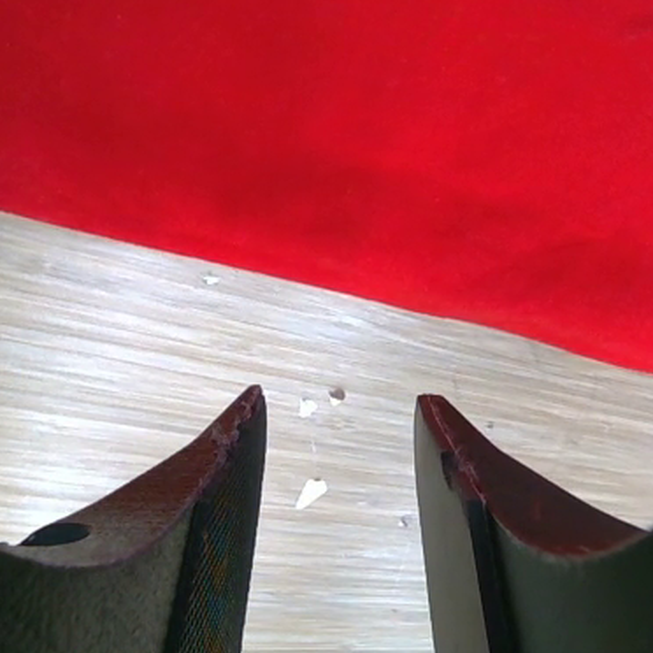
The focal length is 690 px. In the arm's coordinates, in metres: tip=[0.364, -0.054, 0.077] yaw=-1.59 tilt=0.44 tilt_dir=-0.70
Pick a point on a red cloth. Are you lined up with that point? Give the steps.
Red cloth: at (606, 123)
Going straight down, the gripper lands at: (285, 276)
Gap right in the picture: about 0.096 m
Gap up in the picture: about 0.038 m
Picture right, in the arm's axes = (cos(yaw), sin(yaw)) = (cos(-1.59), sin(-1.59)) = (-0.019, -1.000)
Picture up, in the arm's axes = (-sin(yaw), cos(yaw)) = (1.000, -0.019)
Move = gap right * picture right + gap up * picture up = 0.096 * (-0.019, -1.000) + 0.038 * (1.000, -0.019) = (0.036, -0.097) m
Goal = tip + move = (0.364, -0.054) + (0.036, -0.097) = (0.400, -0.151) m
Length of the move = sqrt(0.036^2 + (-0.097)^2) = 0.103 m
Lined up (within 0.02 m)? 0.103 >= 0.02, so no
